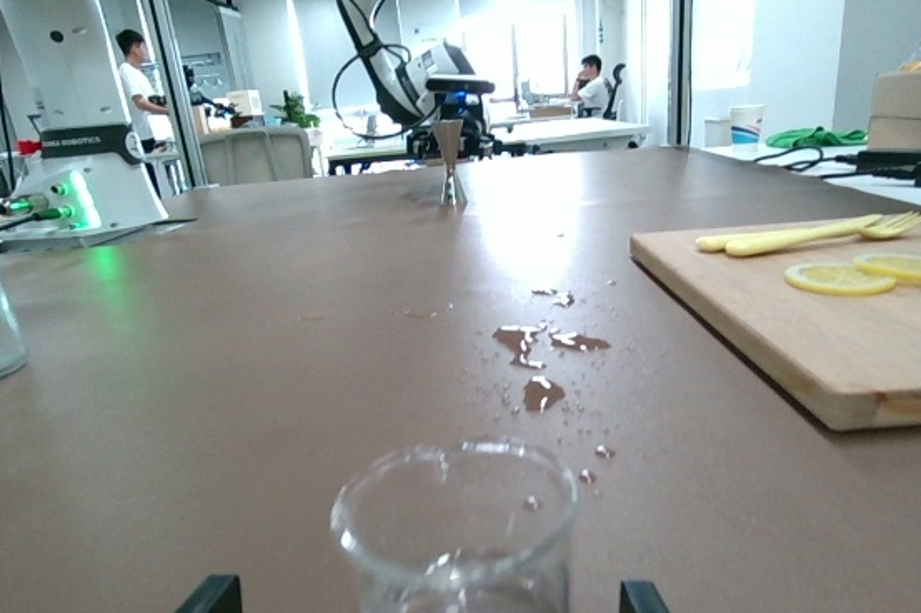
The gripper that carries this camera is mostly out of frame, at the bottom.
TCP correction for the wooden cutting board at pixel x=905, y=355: 19.5 cm right; 4.7 cm up
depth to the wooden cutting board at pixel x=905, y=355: 27.4 cm
